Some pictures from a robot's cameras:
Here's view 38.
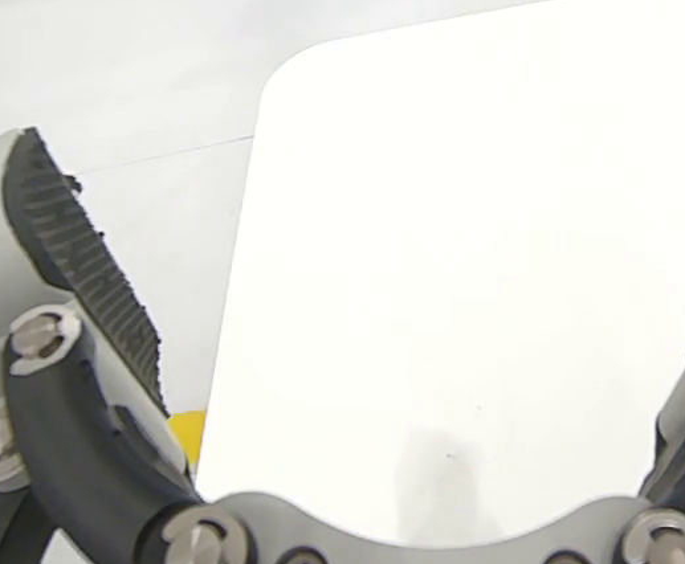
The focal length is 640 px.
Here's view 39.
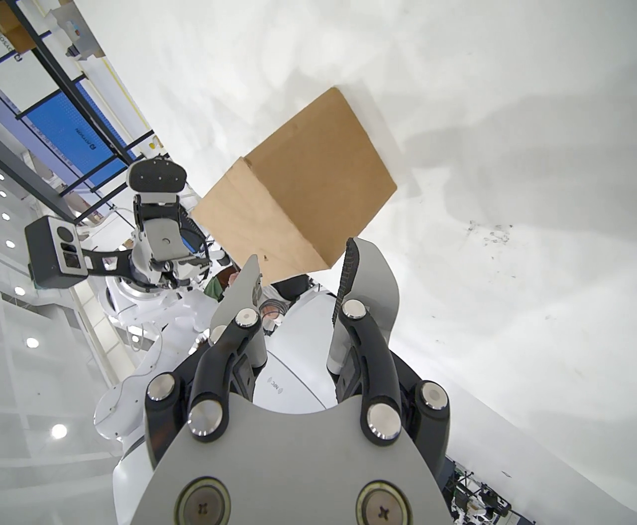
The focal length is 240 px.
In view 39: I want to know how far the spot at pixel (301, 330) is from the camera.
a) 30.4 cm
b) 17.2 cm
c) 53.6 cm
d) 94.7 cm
c

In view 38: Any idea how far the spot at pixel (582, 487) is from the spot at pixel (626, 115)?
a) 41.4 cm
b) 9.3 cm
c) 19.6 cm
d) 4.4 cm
c

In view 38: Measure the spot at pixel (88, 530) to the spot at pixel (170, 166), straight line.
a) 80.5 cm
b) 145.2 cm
b

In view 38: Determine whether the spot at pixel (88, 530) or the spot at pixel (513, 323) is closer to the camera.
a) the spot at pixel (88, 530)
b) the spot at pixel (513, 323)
a

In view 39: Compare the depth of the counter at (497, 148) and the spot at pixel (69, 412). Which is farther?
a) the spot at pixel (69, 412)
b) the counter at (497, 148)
a

